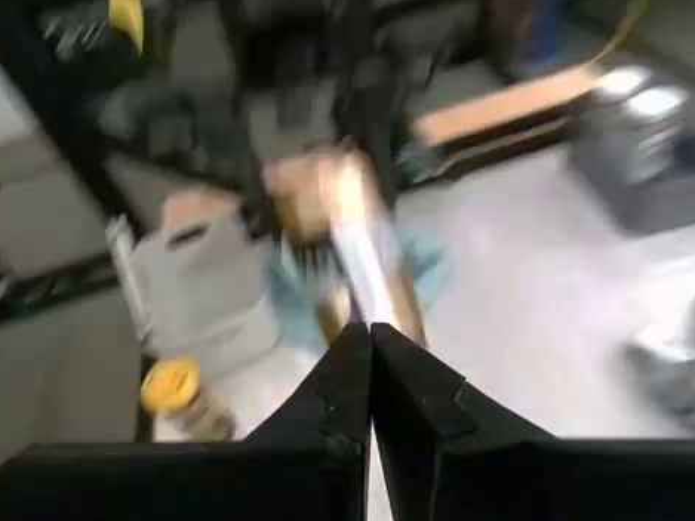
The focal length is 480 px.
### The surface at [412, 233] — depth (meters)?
The surface at [412, 233] sits about 0.565 m away.

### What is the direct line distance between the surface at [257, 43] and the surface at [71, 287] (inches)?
Roughly 22.9 in in a straight line.

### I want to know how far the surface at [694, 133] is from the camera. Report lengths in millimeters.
That's 589 mm.

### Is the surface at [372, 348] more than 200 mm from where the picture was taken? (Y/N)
N.

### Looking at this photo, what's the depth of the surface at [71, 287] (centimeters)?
68.6 cm or so.

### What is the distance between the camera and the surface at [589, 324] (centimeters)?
Close to 50.4 cm.

